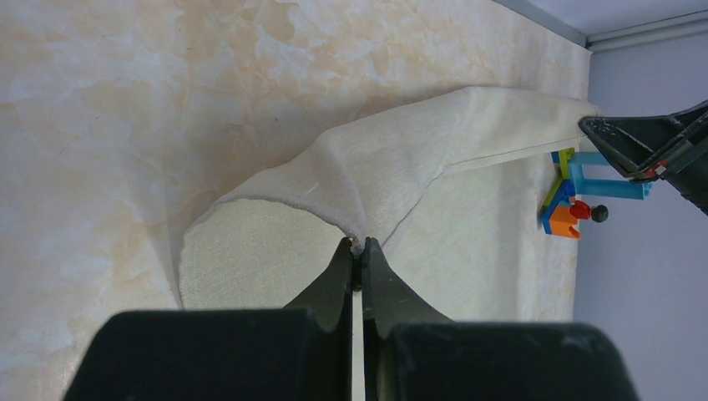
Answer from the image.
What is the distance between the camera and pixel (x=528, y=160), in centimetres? 51.5 centimetres
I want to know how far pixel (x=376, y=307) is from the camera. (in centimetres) 8.0 centimetres
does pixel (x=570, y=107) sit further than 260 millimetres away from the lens Yep
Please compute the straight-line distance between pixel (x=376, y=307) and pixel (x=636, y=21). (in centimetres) 75.9 centimetres
